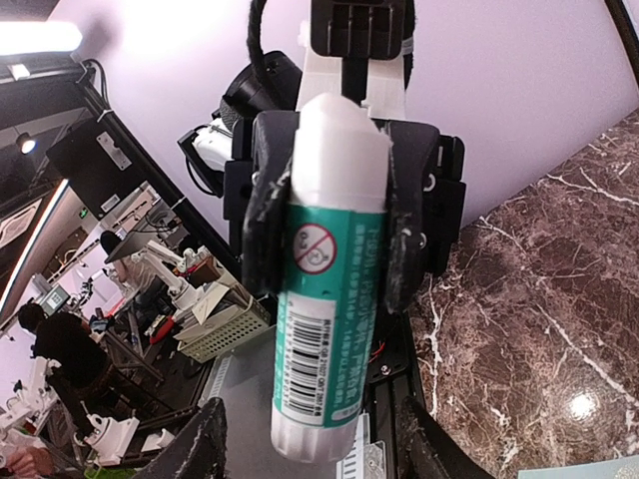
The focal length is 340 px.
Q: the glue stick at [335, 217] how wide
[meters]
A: approximately 0.020 m
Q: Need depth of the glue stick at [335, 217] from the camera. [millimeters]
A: approximately 66 mm
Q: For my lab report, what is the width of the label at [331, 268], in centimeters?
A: approximately 2.1 cm
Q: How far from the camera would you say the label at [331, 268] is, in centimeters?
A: approximately 6.7 cm
